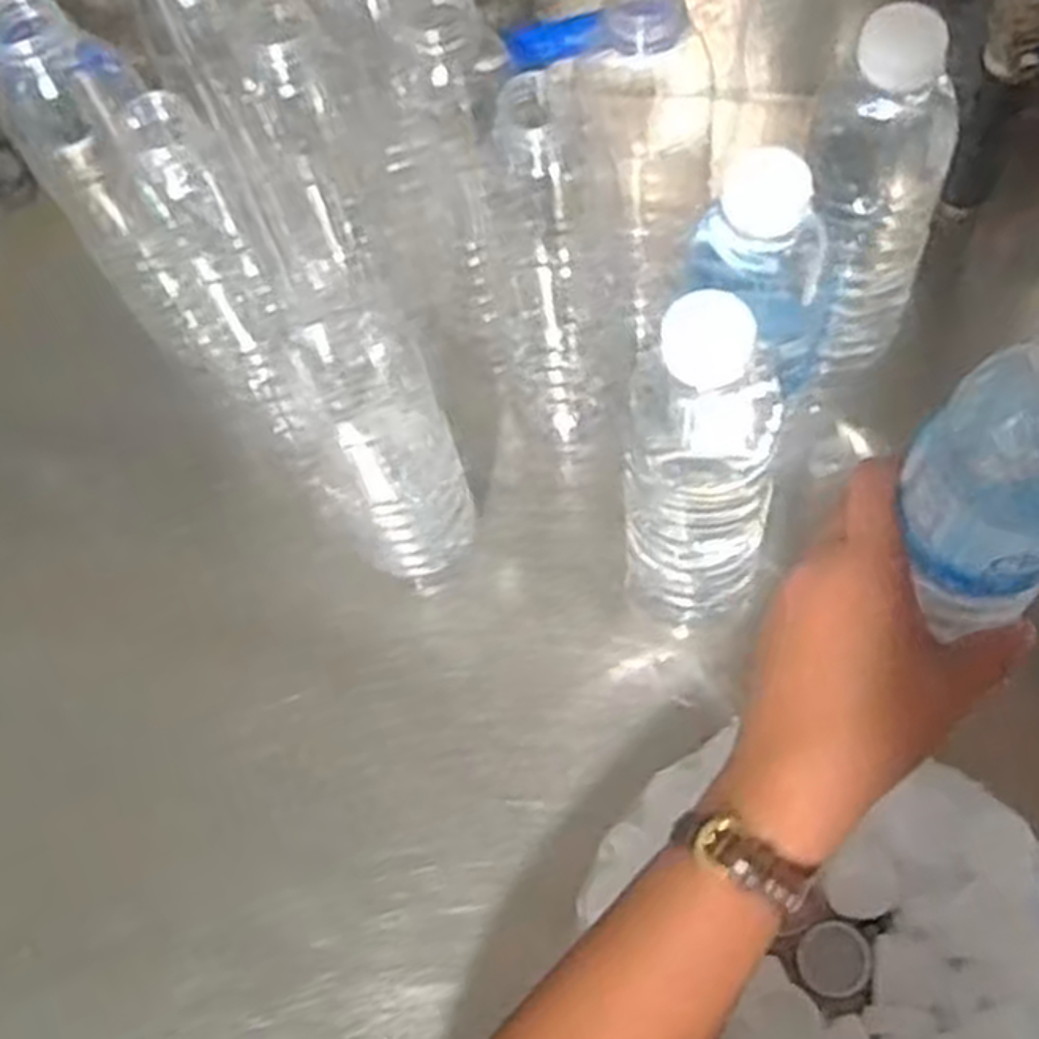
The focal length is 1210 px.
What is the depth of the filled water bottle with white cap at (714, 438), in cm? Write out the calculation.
Edges: (714, 288), (679, 629)
Real size: about 14.3 cm
Apparent size = sqrt((714 - 679)^2 + (629 - 288)^2) = 343 px
Distance = focal length * real size / apparent size = 1210 * 14.3 / 343 = 50.4 cm
